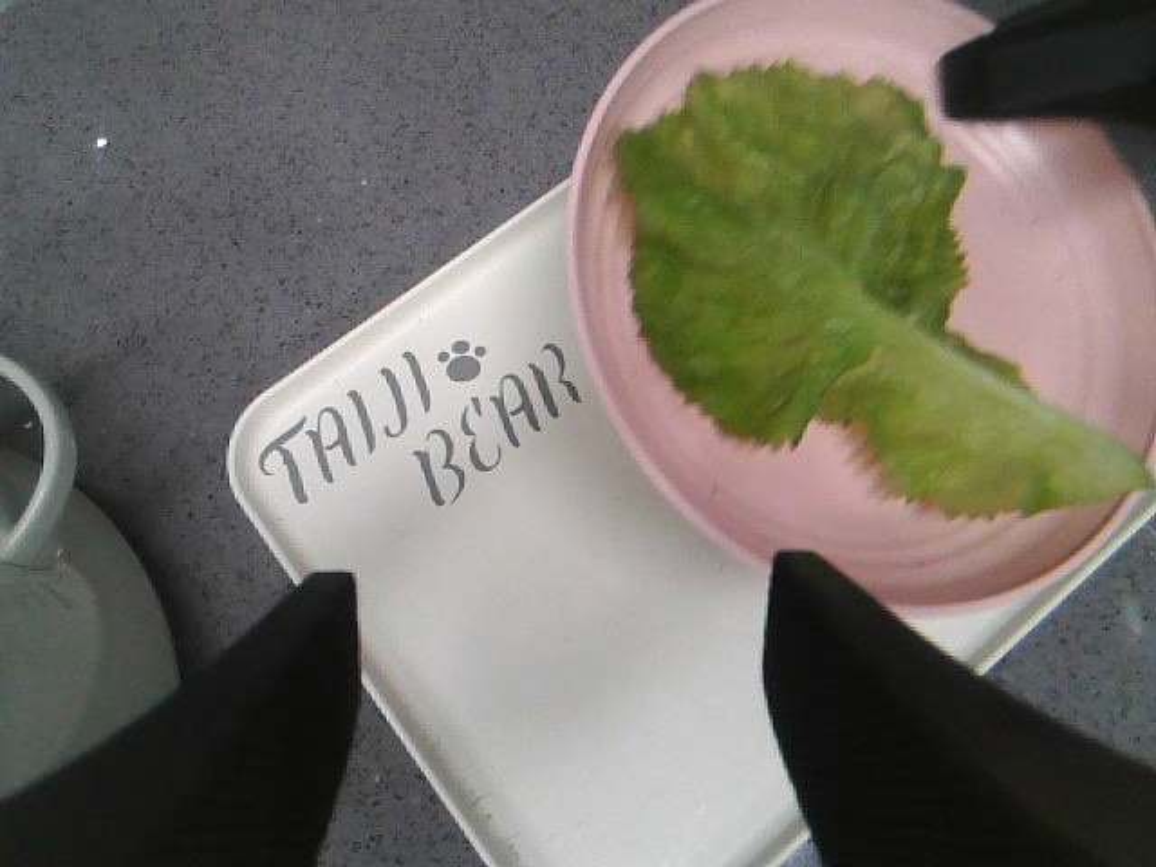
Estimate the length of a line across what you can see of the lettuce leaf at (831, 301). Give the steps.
True size ≈ 15.5 cm
Edges: (694, 80), (964, 514)
Apparent size = sqrt((964 - 694)^2 + (514 - 80)^2) = 511 px
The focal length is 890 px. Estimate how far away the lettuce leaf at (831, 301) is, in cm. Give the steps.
Depth = focal length * true size / apparent size = 890 * 15.5 / 511 = 27.0 cm
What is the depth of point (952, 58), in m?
0.294
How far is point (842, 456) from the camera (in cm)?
26.9
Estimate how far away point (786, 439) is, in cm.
26.5
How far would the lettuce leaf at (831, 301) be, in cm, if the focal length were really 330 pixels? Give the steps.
Depth = focal length * true size / apparent size = 330 * 15.5 / 511 = 10.0 cm
